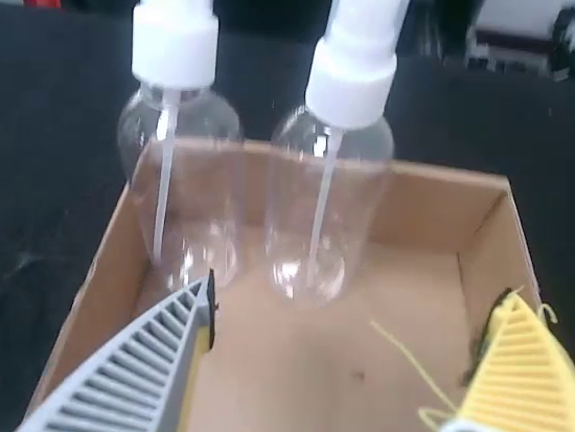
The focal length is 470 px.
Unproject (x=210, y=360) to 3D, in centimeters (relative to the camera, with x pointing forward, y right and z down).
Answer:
(20.1, -3.3, 6.1)

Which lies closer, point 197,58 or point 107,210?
point 197,58

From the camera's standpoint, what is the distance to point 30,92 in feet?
0.993

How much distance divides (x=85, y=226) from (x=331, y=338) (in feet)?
0.448

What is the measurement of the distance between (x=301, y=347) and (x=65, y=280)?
11.5 cm

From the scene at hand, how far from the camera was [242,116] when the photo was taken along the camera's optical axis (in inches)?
12.00

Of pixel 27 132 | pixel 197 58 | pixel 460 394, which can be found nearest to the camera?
pixel 197 58

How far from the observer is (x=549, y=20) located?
1.467 metres

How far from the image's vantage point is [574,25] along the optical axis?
56.65 inches

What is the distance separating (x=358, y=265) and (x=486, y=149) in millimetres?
129

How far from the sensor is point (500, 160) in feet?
0.968

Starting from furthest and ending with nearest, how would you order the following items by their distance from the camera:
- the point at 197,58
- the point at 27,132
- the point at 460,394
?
the point at 27,132 > the point at 460,394 > the point at 197,58

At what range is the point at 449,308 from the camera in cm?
22.4

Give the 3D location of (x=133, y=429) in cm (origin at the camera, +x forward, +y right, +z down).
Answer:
(8.0, -2.6, 3.6)

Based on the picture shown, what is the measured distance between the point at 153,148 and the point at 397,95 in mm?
221

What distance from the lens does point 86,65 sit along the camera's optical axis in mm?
324

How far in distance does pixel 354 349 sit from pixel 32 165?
0.202m

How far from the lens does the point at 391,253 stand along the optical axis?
241 mm

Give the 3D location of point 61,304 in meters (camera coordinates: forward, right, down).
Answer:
(0.213, -0.103, 0.040)

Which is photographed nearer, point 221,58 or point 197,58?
point 197,58

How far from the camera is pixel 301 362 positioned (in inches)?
8.02

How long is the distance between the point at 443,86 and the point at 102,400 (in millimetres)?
316
